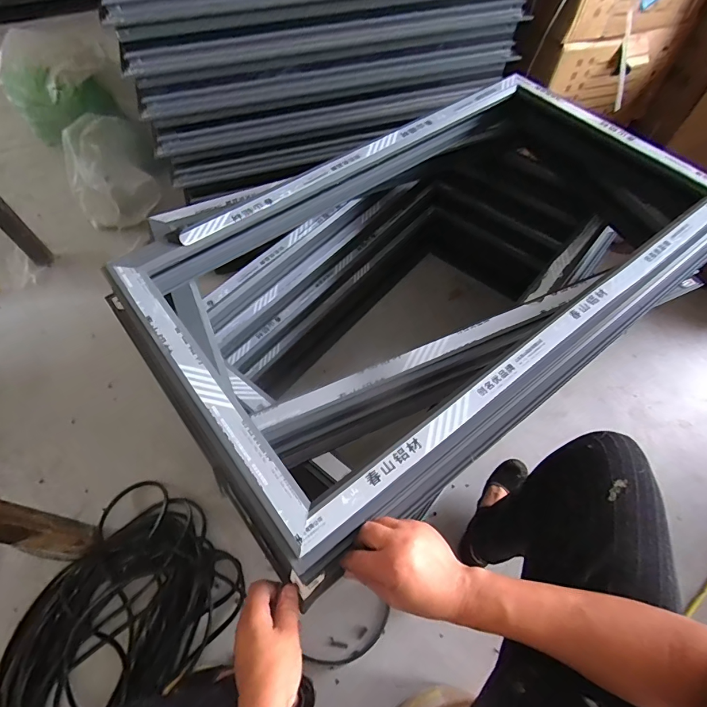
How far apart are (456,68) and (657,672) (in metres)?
1.251

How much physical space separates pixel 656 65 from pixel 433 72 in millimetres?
653

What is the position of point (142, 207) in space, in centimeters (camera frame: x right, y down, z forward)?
(-64.0, -44.3, 130.3)

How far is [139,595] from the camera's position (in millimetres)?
832

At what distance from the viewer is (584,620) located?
34.4 cm

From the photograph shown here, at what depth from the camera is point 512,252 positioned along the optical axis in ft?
3.755

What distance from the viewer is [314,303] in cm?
101.1

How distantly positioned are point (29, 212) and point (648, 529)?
1901 mm

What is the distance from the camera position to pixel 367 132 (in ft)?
4.040

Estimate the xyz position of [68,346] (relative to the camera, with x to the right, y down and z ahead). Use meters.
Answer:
(-0.789, -0.015, 1.173)

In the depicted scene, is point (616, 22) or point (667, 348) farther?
point (667, 348)

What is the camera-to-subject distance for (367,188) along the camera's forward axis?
0.857m

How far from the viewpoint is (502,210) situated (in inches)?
43.32

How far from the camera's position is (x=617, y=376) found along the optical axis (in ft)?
3.536

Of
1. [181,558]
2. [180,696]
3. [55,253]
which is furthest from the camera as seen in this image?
[55,253]

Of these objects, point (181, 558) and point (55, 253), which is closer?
point (181, 558)

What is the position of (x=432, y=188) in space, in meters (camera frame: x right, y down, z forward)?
(0.226, -0.463, 1.169)

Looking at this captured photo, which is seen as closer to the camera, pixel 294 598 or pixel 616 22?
pixel 294 598

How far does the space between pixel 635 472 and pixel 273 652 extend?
0.418 metres

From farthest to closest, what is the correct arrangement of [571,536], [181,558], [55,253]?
[55,253], [181,558], [571,536]

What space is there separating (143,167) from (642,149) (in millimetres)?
1253

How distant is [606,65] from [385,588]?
1.319m

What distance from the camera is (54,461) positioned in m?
1.029
